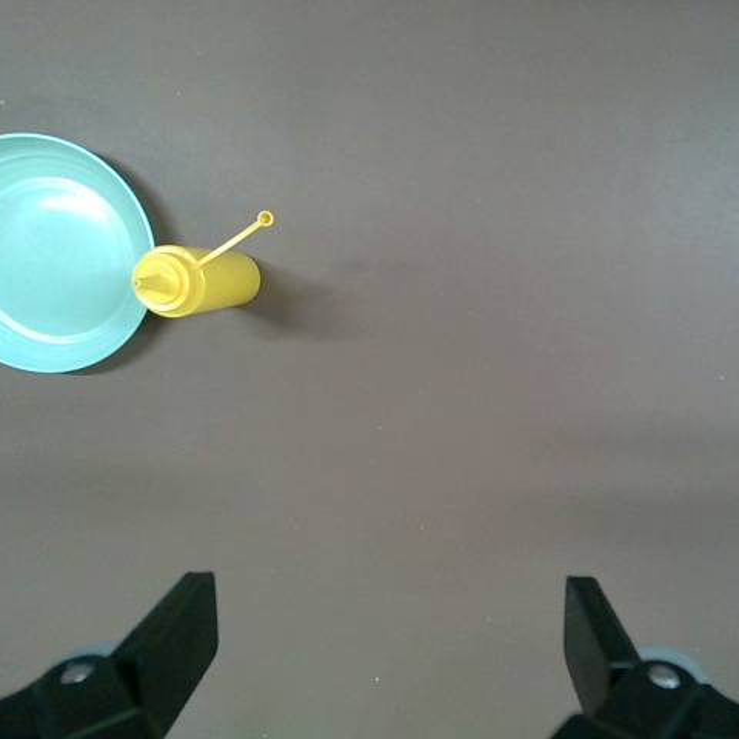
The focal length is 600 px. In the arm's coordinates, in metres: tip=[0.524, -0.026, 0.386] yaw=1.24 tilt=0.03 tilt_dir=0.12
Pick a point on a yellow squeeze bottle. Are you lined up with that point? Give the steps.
Yellow squeeze bottle: at (179, 280)
Going straight down, the gripper lands at: (414, 379)
Gap right in the picture: about -0.148 m
Gap up in the picture: about 0.089 m
Picture right, in the arm's axes = (cos(yaw), sin(yaw)) = (cos(1.24), sin(1.24)) = (0.325, 0.946)
Picture up, in the arm's axes = (-sin(yaw), cos(yaw)) = (-0.946, 0.325)
Move = gap right * picture right + gap up * picture up = -0.148 * (0.325, 0.946) + 0.089 * (-0.946, 0.325) = (-0.132, -0.111) m
New position = tip + move = (0.524, -0.026) + (-0.132, -0.111) = (0.392, -0.137) m
Length of the move = sqrt((-0.132)^2 + (-0.111)^2) = 0.172 m
Lined up (within 0.02 m)? 0.172 >= 0.02, so no
